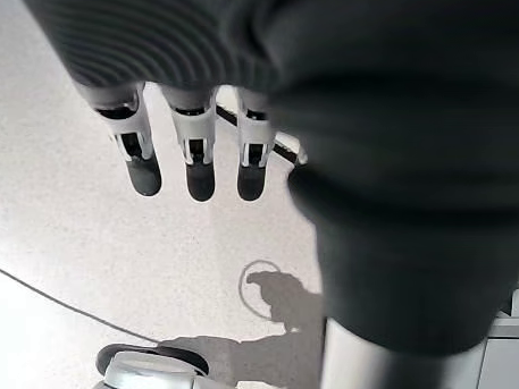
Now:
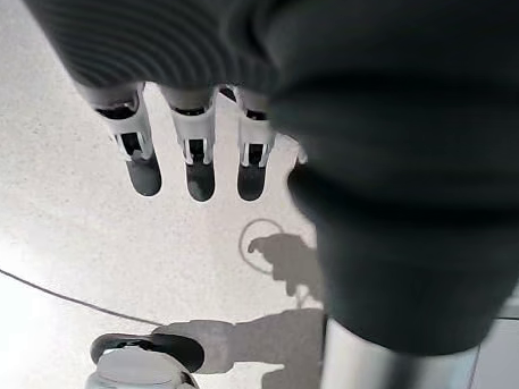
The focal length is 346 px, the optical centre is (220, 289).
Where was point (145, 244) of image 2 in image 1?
[155, 259]
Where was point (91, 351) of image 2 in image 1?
[97, 360]
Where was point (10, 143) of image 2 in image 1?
[34, 160]
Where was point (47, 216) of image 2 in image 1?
[63, 228]
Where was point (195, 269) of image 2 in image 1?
[202, 285]
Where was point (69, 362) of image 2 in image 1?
[76, 371]
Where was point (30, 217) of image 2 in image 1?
[47, 228]
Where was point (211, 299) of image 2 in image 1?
[217, 316]
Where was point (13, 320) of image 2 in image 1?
[23, 326]
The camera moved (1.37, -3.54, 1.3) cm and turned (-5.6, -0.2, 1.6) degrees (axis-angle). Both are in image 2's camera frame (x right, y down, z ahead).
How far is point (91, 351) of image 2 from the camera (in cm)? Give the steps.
Same point in image 1: (97, 360)
Lens distortion: small
Without the rotation = (97, 360) rotated by (5.6, 0.2, -1.6) degrees = (102, 329)
Disparity in y = 329 − 351 = -22 px
Pixels from centre = 329 − 289 = 40 px
Depth = (focal length × move down − pixels from centre × move ahead) ÷ disparity = (346 × (-3.54) − 40 × 1.3) ÷ (-22) = (-1224.84 − 52) ÷ (-22) = -1276.84 ÷ (-22) = 58.0 cm
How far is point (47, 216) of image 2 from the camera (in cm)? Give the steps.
Same point in image 1: (63, 228)
Lens distortion: small
Without the rotation = (63, 228) rotated by (5.6, 0.2, -1.6) degrees = (59, 197)
Disparity in y = 197 − 216 = -19 px
Pixels from centre = 197 − 289 = -92 px
Depth = (focal length × move down − pixels from centre × move ahead) ÷ disparity = (346 × (-3.54) − (-92) × 1.3) ÷ (-19) = (-1224.84 − (-119.6)) ÷ (-19) = -1105.24 ÷ (-19) = 58.2 cm
